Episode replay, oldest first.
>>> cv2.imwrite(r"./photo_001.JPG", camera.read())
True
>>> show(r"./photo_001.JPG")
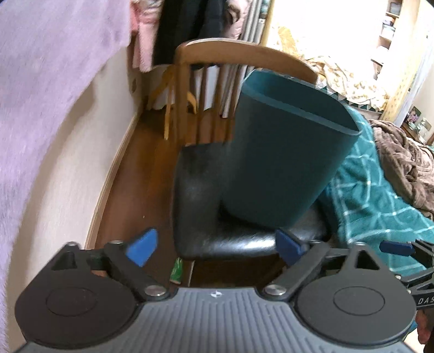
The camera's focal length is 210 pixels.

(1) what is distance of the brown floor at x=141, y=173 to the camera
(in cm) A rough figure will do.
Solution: Approximately 112 centimetres.
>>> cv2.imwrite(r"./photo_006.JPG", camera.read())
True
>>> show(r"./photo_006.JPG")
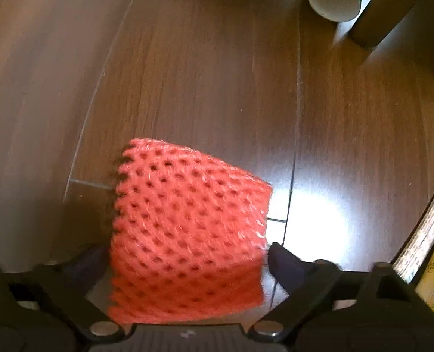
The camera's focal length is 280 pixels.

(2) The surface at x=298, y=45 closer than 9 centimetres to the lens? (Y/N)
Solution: N.
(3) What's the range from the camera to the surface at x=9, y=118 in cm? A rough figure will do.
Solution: Approximately 17 centimetres.
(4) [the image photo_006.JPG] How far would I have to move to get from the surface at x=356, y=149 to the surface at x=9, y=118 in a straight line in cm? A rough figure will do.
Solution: Approximately 27 centimetres.
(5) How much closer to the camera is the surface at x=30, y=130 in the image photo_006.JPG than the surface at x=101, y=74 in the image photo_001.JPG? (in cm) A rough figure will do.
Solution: 54 centimetres.
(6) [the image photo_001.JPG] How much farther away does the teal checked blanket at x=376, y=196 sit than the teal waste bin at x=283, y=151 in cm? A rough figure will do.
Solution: Approximately 14 centimetres.
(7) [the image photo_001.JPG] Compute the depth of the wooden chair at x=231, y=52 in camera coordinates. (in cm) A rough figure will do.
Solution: Approximately 51 centimetres.
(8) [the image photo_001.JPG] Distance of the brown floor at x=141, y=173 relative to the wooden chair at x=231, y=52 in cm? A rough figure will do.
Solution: Approximately 84 centimetres.
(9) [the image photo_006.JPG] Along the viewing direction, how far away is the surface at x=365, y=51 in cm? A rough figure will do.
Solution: Approximately 22 centimetres.
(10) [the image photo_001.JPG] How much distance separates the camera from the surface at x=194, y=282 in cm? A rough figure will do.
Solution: Approximately 77 centimetres.
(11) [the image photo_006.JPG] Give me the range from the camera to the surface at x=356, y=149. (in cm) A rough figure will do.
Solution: Approximately 20 centimetres.
